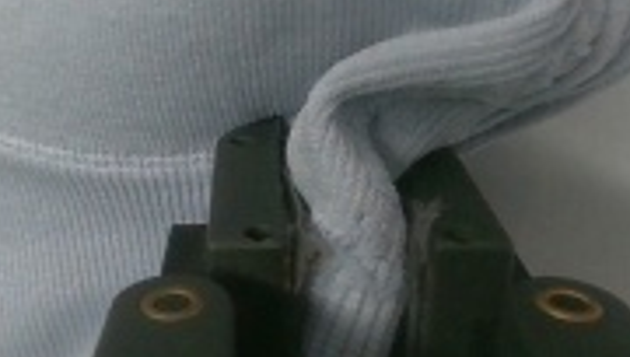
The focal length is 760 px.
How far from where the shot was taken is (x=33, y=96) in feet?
0.332

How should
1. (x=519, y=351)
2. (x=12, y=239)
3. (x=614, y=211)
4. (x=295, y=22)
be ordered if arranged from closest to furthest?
(x=519, y=351) < (x=295, y=22) < (x=12, y=239) < (x=614, y=211)

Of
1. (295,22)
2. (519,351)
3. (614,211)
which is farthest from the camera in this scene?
(614,211)

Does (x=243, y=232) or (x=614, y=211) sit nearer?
(x=243, y=232)

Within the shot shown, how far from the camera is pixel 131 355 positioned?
0.214 feet

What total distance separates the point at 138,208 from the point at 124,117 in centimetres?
1.3

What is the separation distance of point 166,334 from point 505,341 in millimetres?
31

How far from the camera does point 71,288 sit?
0.112 m

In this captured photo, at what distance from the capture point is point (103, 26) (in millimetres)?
92

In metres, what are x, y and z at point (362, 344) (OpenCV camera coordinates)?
(0.005, 0.017, 0.081)

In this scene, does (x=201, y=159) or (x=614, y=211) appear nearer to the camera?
(x=201, y=159)

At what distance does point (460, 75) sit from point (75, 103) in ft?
0.163

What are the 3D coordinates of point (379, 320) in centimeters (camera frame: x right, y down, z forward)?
(0.7, 1.5, 8.2)

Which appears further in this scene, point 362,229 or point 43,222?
point 43,222

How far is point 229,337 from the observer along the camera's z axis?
68 mm

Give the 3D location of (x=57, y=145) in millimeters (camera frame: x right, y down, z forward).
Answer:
(-36, -5, 104)

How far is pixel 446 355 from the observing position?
0.079 metres

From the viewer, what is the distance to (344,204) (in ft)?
0.275

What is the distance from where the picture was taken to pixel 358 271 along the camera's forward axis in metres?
0.082

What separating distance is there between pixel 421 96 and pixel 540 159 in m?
0.125

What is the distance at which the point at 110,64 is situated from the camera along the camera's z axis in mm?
94

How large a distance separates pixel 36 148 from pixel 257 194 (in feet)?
0.129
